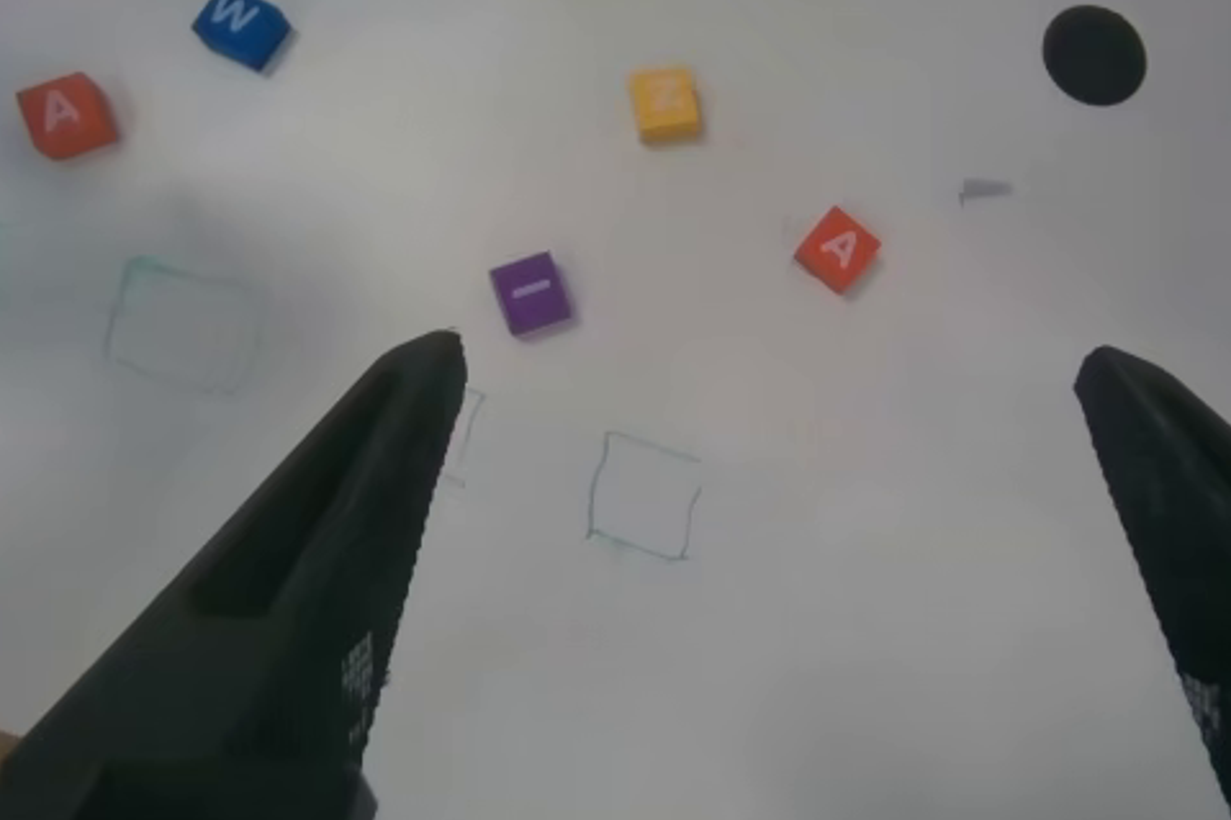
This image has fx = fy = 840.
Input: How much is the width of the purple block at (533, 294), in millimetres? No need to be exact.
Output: ~29 millimetres.
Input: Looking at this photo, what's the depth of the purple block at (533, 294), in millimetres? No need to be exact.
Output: ~384 millimetres.
